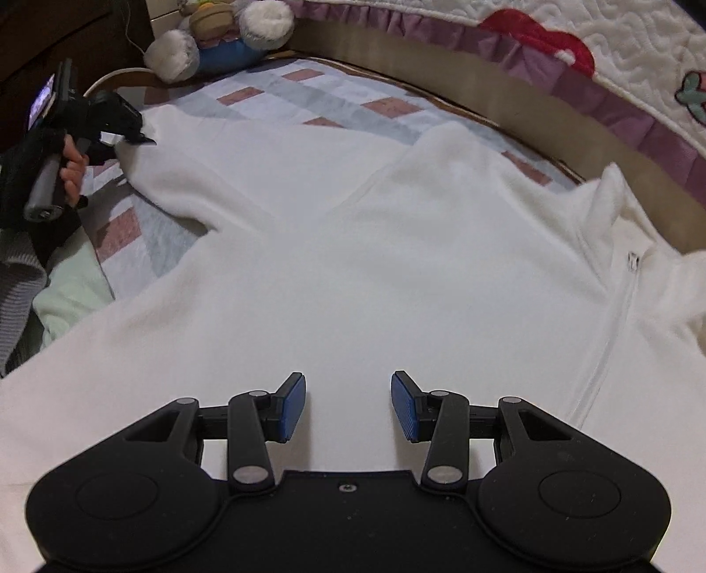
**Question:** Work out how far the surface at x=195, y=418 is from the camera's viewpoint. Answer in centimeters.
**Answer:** 8.3

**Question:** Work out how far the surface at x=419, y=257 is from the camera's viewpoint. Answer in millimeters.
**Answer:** 223

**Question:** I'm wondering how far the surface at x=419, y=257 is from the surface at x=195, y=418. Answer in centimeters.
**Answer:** 18.1

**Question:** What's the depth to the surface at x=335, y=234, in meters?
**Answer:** 0.241

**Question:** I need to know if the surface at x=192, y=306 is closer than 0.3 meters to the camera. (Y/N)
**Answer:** Y

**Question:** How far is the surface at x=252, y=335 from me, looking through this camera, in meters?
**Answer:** 0.194

